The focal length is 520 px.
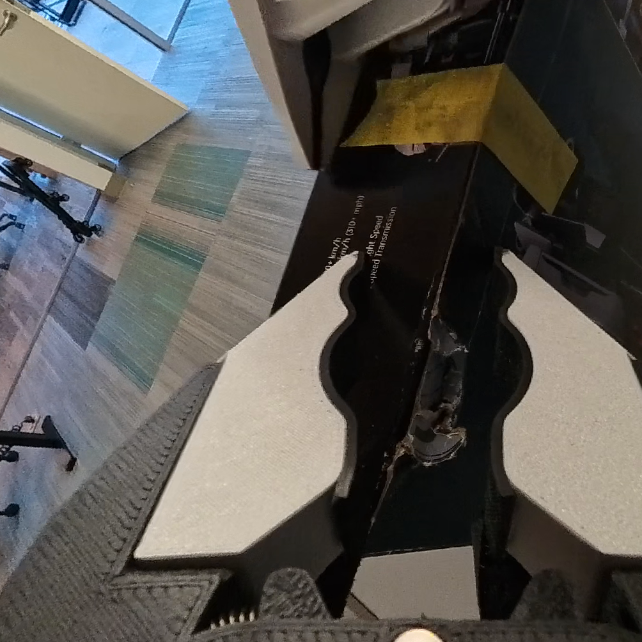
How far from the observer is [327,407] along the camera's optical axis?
87 mm

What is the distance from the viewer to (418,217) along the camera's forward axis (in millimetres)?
145

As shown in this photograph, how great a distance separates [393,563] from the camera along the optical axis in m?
0.57

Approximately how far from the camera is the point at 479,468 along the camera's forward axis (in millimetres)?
156

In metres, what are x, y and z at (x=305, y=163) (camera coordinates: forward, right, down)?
(0.177, -0.002, -0.054)

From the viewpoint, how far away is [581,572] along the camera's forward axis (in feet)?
0.19

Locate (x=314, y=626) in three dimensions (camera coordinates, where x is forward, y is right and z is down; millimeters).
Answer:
(56, 0, 31)

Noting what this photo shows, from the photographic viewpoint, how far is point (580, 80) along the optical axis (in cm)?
16.1

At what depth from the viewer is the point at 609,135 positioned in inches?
7.07

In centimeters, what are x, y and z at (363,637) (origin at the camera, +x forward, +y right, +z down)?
(5.3, 0.5, 3.2)

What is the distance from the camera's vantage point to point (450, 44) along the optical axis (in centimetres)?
15.5

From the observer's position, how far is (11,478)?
3703 mm
